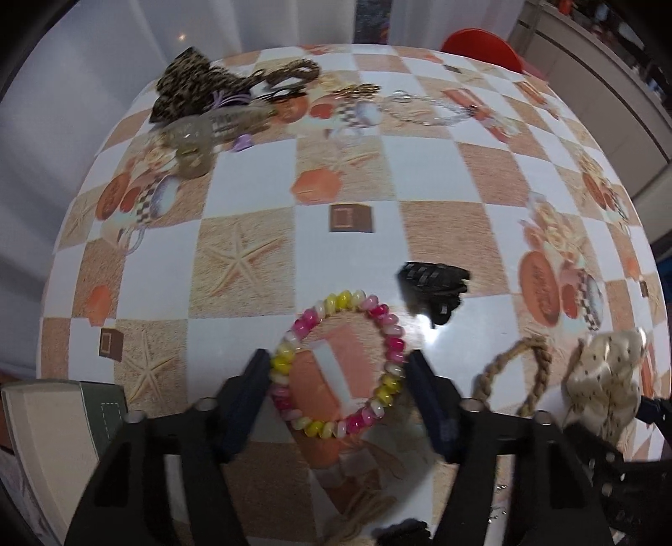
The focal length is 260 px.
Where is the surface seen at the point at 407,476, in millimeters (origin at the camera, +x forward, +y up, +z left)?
(103, -97, -35)

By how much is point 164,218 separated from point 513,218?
25.0 cm

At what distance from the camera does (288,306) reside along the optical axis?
0.429 ft

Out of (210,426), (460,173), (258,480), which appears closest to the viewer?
(210,426)

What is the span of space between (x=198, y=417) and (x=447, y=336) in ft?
0.392

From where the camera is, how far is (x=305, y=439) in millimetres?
110

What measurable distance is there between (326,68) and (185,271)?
26.4 cm

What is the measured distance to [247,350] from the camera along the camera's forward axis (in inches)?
4.85

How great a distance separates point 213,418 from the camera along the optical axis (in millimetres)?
68

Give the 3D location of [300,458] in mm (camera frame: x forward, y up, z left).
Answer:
(107, -85, 19)

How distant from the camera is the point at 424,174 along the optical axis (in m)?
0.161

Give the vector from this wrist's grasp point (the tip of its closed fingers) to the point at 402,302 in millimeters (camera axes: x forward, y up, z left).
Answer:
(2, 27, -33)

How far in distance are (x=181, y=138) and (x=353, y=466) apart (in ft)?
0.779

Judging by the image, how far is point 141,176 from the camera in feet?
0.527

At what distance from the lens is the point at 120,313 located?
12.5 centimetres

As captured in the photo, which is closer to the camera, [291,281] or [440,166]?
[291,281]

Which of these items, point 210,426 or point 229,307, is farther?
point 229,307

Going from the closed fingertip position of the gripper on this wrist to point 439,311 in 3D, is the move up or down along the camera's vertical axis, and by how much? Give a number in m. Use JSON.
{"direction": "up", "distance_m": 0.022}

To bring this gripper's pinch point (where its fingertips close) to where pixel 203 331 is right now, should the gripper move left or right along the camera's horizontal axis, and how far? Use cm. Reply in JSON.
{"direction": "left", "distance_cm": 7.3}

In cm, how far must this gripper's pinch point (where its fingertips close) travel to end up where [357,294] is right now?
3.2

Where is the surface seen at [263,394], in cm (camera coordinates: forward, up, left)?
(10.0, -4.6, 3.2)

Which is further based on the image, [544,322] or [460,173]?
[460,173]

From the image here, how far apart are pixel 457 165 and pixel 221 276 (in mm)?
180

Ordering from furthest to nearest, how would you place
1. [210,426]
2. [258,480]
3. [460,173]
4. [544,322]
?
[460,173]
[544,322]
[258,480]
[210,426]

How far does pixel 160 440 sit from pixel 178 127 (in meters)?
0.211

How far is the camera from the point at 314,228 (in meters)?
0.145

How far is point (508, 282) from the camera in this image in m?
0.137
